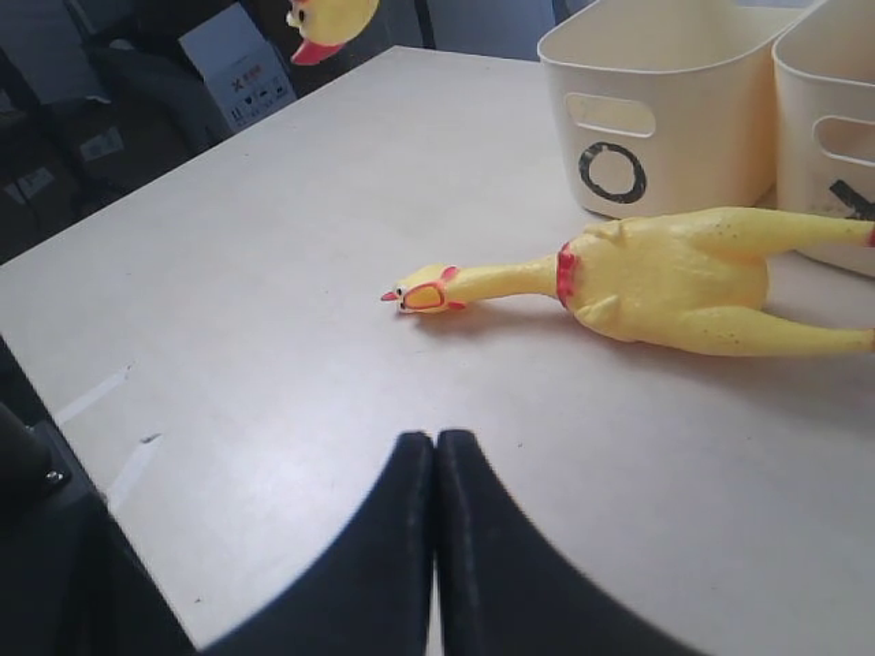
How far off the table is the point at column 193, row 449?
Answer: roughly 0.0 cm
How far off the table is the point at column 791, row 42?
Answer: roughly 13.9 cm
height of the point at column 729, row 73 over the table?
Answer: roughly 13.6 cm
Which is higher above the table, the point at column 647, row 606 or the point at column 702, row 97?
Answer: the point at column 702, row 97
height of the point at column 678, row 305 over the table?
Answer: roughly 4.6 cm
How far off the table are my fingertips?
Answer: roughly 24.2 cm
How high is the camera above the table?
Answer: roughly 33.8 cm
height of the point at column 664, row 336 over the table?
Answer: roughly 2.4 cm
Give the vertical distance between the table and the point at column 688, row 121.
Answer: roughly 10.8 cm
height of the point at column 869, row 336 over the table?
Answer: roughly 5.2 cm
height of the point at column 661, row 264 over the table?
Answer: roughly 6.0 cm
